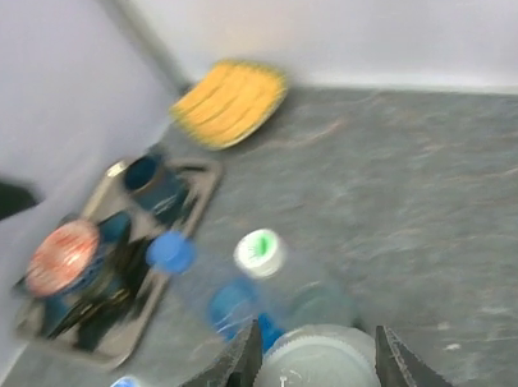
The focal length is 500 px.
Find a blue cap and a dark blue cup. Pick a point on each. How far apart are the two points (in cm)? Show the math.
Blue cap: pixel (172, 253), depth ≈ 40.4 cm
Dark blue cup: pixel (152, 184), depth ≈ 72.6 cm
Difference across the image ≈ 16.9 cm
Depth difference = 72.6 − 40.4 = 32.2 cm
Distance = √(difference across the image² + depth difference²) = √(16.9² + 32.2²) = 36.4 cm
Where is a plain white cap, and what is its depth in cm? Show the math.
Pixel: (260, 253)
Edge pixels: (243, 271), (278, 235)
Apparent span = √((278 − 243)² + (271 − 235)²) = 50 px
Real span ≈ 3.6 cm
Depth = focal length × real span / apparent span = 500 × 3.6 / 50 = 36.0 cm
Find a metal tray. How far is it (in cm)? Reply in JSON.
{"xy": [109, 199], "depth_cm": 84.1}
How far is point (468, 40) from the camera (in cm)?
63.8
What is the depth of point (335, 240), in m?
0.631
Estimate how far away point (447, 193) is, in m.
0.606
